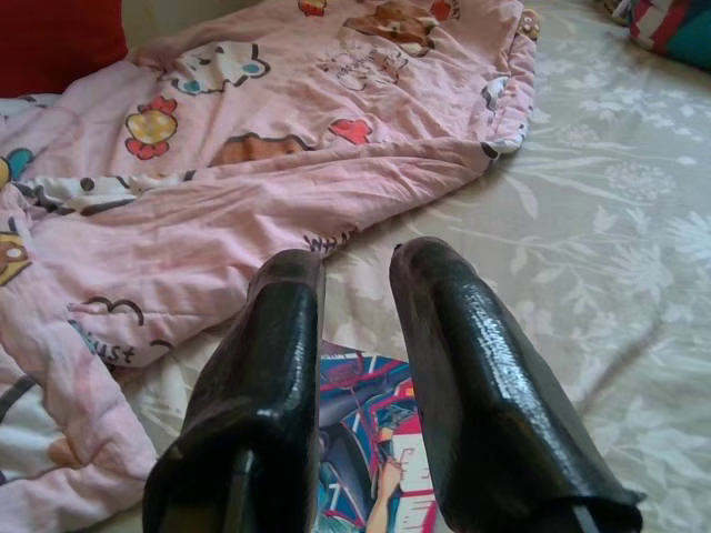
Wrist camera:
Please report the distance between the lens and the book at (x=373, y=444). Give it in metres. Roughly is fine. 0.34 m
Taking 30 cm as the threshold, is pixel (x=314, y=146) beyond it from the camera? yes
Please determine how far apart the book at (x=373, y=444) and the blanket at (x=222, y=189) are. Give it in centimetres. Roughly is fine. 31 cm
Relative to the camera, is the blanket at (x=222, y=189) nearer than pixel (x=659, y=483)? no
